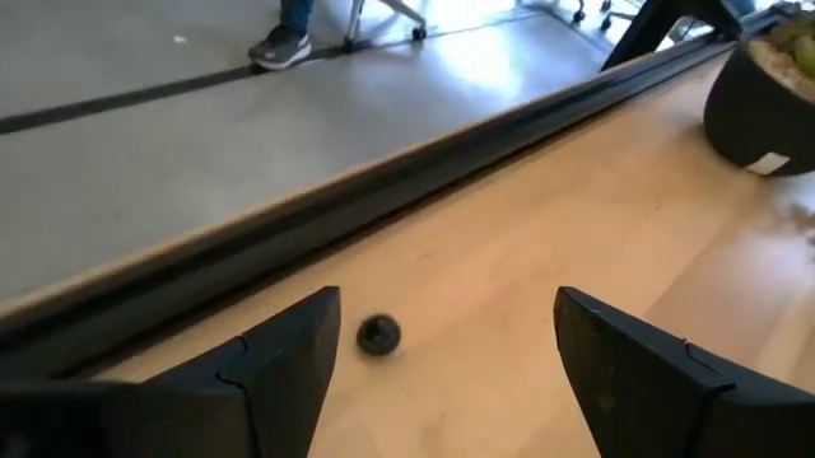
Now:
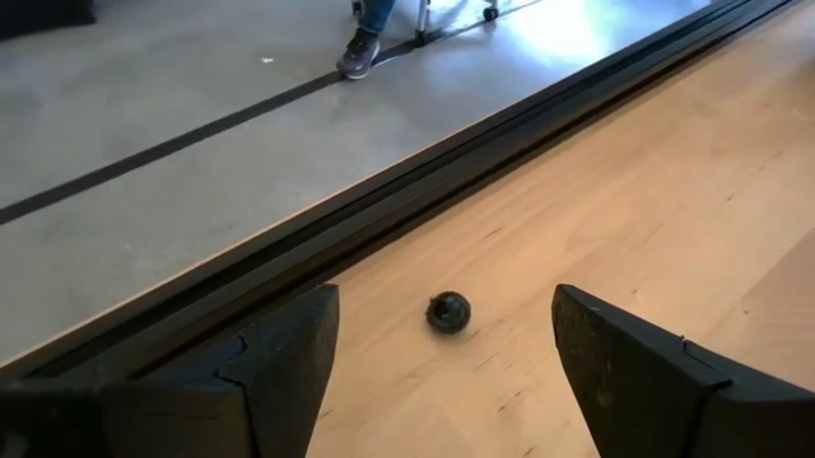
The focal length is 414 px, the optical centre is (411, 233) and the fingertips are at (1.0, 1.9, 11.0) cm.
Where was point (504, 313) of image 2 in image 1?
[431, 337]
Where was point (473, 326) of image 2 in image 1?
[401, 349]
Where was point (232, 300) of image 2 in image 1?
[147, 314]
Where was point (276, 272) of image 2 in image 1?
[200, 286]
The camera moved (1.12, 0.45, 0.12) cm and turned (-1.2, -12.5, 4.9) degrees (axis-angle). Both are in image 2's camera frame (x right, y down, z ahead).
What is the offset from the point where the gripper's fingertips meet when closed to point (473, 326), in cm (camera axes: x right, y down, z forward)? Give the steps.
Same point in image 1: (401, 349)
Lens distortion: small
Corrected for the turn = (401, 349) rotated by (1.2, 12.5, -4.9) degrees = (502, 339)
Parallax in x = 502 − 473 = 29 px
Pixels from centre = 502 − 411 = 91 px
Depth = (focal length × move right − pixels from centre × move ahead) / parallax = (414 × 1.12 − 91 × 0.12) / 29 = (463.68 − 10.92) / 29 = 452.76 / 29 = 15.6 cm
Right of the camera = (x − centre x) × depth / focal length = (473 − 411) × 15.6 / 414 = 2.3 cm
Down from the camera = (y − centre y) × depth / focal length = (326 − 233) × 15.6 / 414 = 3.5 cm
From the fingertips = (right, down, depth) − fingertips = (2.3, 3.5, 15.6) − (1.0, 1.9, 11.0) = (1.3, 1.6, 4.6) cm
Would closing now pinch that exact spot? no
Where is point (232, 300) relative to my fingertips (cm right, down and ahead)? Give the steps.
Same point in image 1: (147, 314)
Lens distortion: small
Corrected for the turn = (147, 314) rotated by (1.2, 12.5, -4.9) degrees = (267, 314)
Parallax in x = 267 − 232 = 35 px
Pixels from centre = 267 − 411 = -144 px
Depth = (focal length × move right − pixels from centre × move ahead) / parallax = (414 × 1.12 − (-144) × 0.12) / 35 = (463.68 − (-17.28)) / 35 = 480.96 / 35 = 13.7 cm
Right of the camera = (x − centre x) × depth / focal length = (232 − 411) × 13.7 / 414 = -5.9 cm
Down from the camera = (y − centre y) × depth / focal length = (300 − 233) × 13.7 / 414 = 2.2 cm
From the fingertips = (right, down, depth) − fingertips = (-5.9, 2.2, 13.7) − (1.0, 1.9, 11.0) = (-6.9, 0.3, 2.7) cm
Would closing now pinch that exact spot? no
